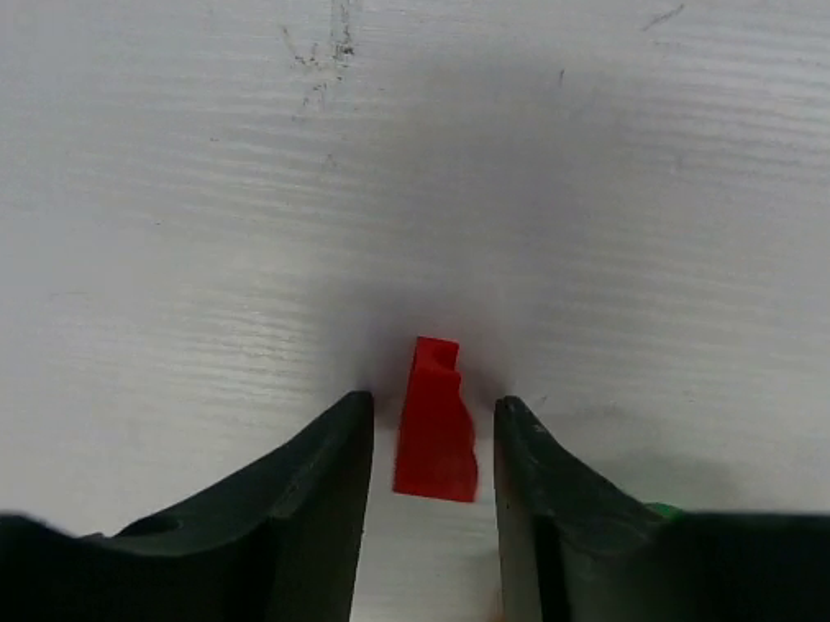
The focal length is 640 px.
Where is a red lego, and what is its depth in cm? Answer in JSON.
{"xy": [435, 445], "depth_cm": 14.0}
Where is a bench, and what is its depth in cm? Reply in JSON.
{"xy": [624, 178], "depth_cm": 13.3}
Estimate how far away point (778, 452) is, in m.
0.161
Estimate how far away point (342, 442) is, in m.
0.114
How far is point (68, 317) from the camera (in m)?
0.142
